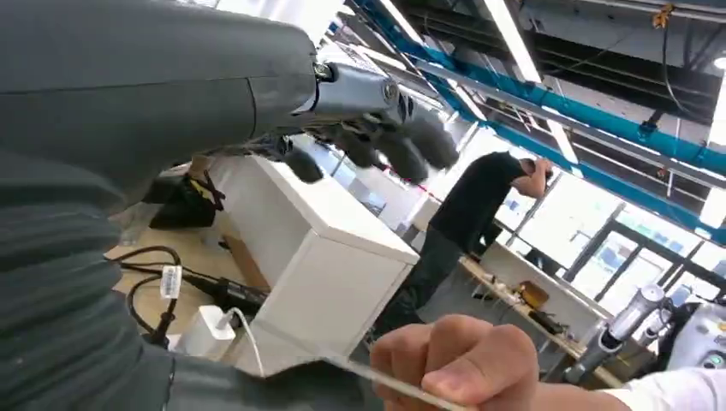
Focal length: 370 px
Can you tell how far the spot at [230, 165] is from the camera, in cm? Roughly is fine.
97cm
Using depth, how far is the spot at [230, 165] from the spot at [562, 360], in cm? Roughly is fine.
204cm
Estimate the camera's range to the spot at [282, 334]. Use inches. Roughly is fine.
18in
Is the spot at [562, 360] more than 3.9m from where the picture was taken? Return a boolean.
false
